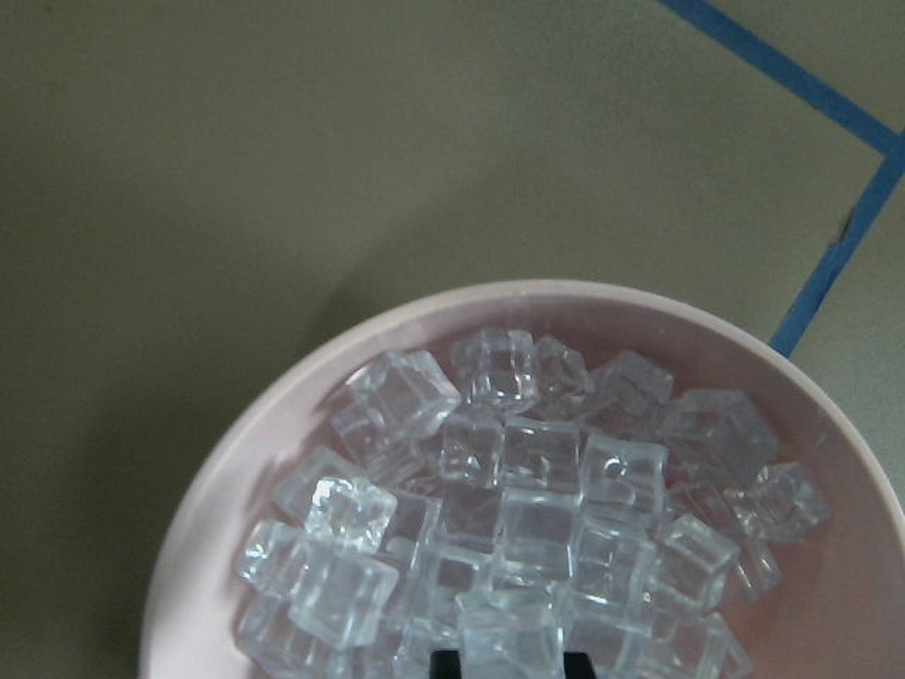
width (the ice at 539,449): 0.023 meters
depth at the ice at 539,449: 0.202 meters
